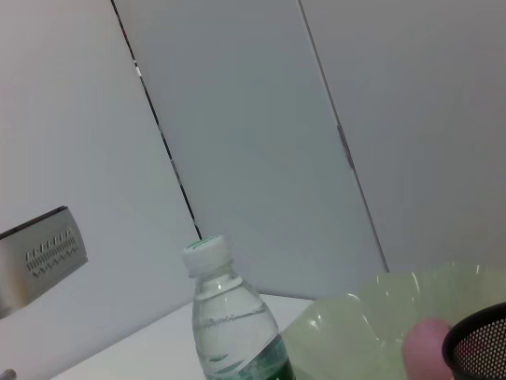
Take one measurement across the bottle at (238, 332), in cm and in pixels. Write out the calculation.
True size ≈ 5.8 cm
Endpoints: (196, 348), (274, 319)
Size in pixels = √((274 − 196)² + (348 − 319)²) = 83 px
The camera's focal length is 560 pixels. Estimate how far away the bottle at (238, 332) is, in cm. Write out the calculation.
Depth = focal length × true size / size in pixels = 560 × 5.8 / 83 = 39.1 cm
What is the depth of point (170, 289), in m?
0.91
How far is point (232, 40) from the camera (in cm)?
67.7
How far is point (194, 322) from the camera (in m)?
0.40
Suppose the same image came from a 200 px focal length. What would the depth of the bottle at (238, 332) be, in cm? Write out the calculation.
Depth = focal length × true size / size in pixels = 200 × 5.8 / 83 = 14.0 cm
